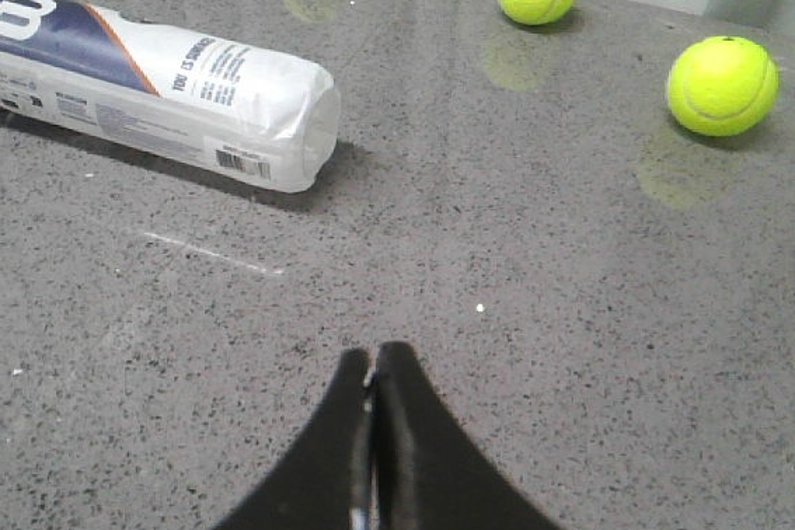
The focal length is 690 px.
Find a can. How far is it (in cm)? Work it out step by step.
Pixel: (229, 107)
Opposite edges: (122, 143), (156, 24)
Span in the image = √((156 - 122)² + (143 - 24)²) = 124 px
True span ≈ 6.7 cm
Depth = focal length · true span / span in the image = 690 · 6.7 / 124 = 37.3 cm
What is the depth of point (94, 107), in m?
0.375
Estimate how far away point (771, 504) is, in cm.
27.9
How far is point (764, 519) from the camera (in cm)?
27.4
